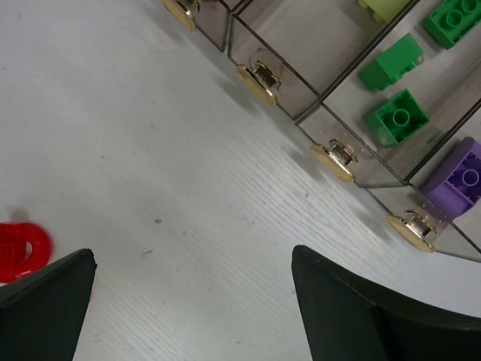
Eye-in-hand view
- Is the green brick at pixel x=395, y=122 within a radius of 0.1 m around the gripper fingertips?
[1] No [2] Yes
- 1
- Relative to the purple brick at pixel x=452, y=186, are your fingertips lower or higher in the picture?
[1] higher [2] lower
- 2
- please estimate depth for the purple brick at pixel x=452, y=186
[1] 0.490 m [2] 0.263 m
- 2
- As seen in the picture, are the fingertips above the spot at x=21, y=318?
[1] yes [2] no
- 1
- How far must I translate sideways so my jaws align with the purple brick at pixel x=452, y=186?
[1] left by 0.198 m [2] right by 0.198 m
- 2
